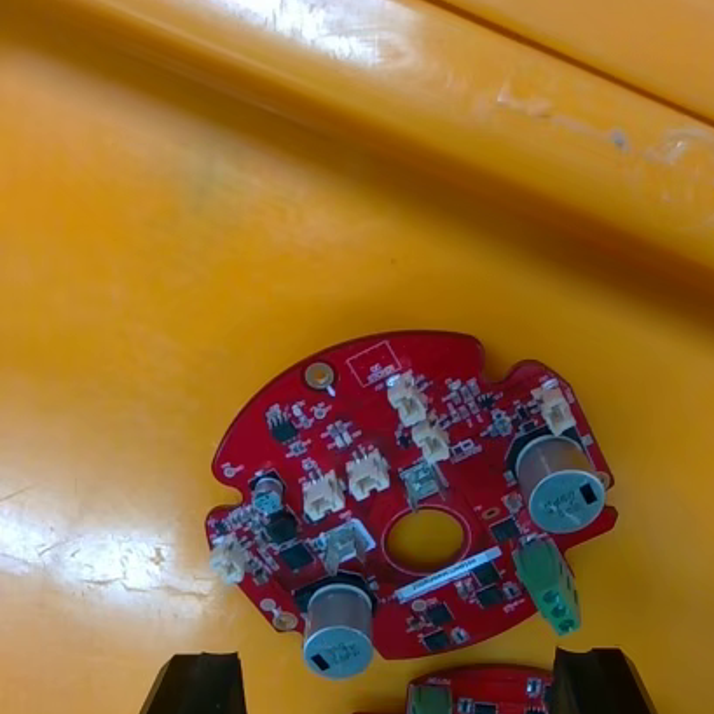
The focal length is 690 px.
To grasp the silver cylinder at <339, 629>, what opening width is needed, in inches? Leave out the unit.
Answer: 0.6
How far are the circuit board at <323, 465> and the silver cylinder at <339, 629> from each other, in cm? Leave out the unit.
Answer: 3.7
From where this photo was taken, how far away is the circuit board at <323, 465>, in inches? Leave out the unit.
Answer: 6.0
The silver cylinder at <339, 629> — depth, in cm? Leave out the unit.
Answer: 15.2
